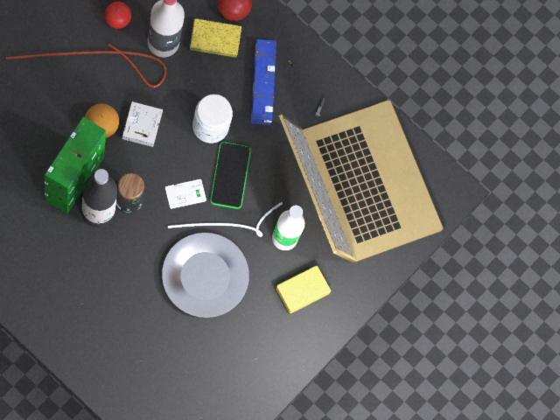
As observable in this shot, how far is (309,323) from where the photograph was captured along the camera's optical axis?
4904 mm

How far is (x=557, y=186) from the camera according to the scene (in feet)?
19.378

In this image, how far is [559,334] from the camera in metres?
5.797

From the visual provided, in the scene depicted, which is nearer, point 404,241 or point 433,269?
point 404,241

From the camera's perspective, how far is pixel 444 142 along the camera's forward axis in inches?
232.52

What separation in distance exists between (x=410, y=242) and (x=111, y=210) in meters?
0.707

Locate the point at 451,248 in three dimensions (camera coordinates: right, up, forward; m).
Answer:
(0.468, -0.104, 5.829)

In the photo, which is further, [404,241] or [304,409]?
[304,409]

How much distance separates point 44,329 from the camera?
4.836 m

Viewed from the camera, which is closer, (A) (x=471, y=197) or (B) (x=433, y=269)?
(A) (x=471, y=197)

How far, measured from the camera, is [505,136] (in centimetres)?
592.9

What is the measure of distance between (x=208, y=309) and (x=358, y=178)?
0.473m

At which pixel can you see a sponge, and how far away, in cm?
[215,38], 503.2 cm

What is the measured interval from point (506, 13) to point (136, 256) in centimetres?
162.1

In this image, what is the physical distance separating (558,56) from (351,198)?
126.5cm

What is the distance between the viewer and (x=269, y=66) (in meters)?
5.013

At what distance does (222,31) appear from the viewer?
5.038 meters

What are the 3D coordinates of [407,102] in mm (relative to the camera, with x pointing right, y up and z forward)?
(352, 297, 5925)
